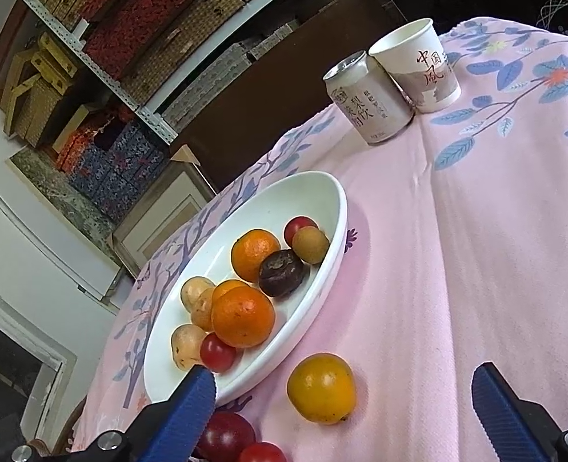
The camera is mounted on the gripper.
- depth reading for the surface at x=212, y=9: 97.1 centimeters.
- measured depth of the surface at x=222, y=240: 42.1 centimeters.
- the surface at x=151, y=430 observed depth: 7.5 centimeters.
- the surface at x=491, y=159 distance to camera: 20.6 centimeters.
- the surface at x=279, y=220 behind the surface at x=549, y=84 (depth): 17.8 centimeters.
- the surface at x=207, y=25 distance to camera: 100.5 centimeters.
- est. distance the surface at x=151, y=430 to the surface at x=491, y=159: 24.0 centimeters.
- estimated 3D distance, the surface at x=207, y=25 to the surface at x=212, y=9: 5.8 centimeters.
